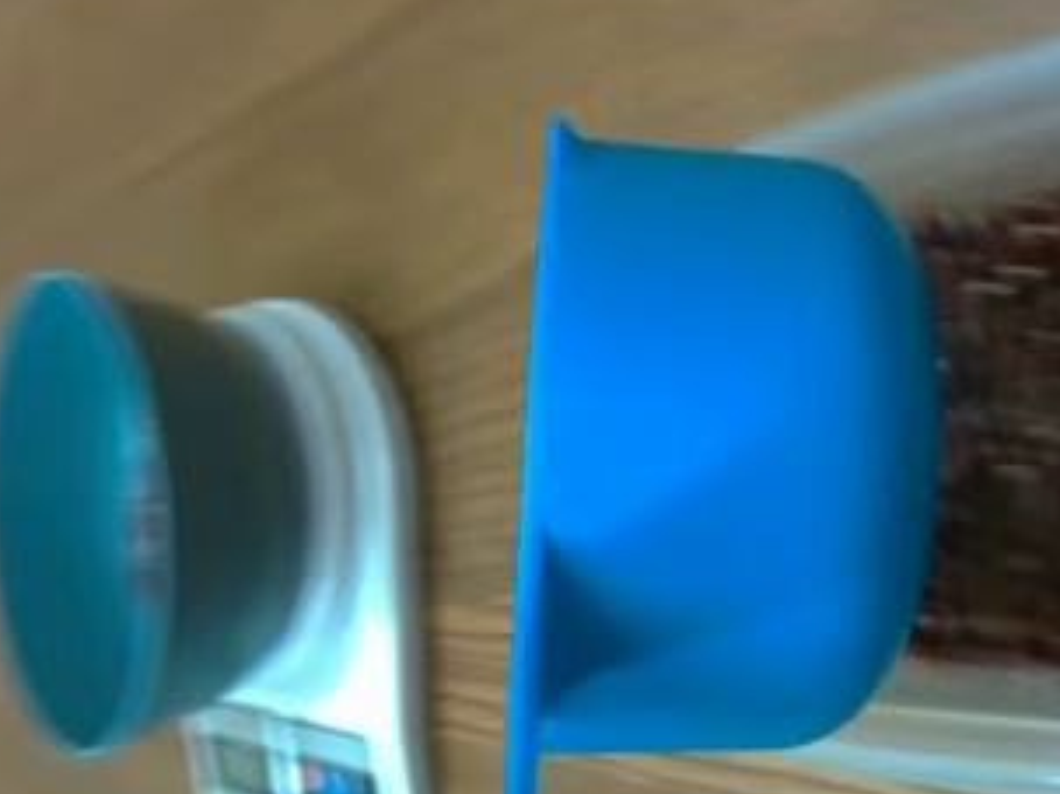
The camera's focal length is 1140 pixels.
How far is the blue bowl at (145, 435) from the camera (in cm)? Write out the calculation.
True size: about 13.6 cm
Edge pixels: (145, 299), (145, 729)
Size in pixels = 729 - 299 = 430 px
Distance = focal length * true size / size in pixels = 1140 * 13.6 / 430 = 36.1 cm
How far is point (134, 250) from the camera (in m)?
0.579
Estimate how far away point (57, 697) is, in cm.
42.6
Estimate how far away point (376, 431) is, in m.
0.393
